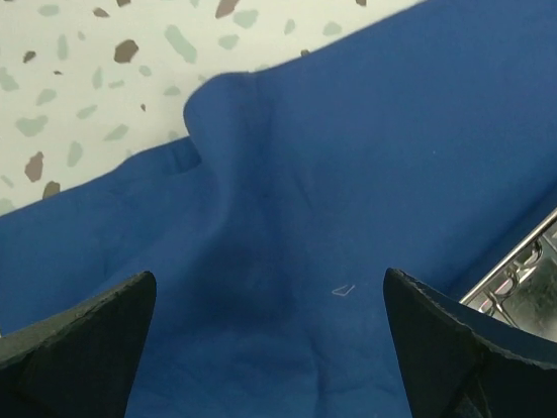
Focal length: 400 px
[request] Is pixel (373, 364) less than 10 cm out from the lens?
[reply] No.
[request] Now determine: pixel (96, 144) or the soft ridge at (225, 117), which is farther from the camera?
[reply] pixel (96, 144)
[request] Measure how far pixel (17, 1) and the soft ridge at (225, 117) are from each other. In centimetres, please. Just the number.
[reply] 20.6
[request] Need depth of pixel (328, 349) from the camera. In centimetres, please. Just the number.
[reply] 25.5
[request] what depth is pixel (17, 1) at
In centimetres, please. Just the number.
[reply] 28.0
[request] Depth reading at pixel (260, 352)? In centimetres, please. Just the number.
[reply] 24.6
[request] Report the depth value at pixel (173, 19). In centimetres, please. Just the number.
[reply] 27.7
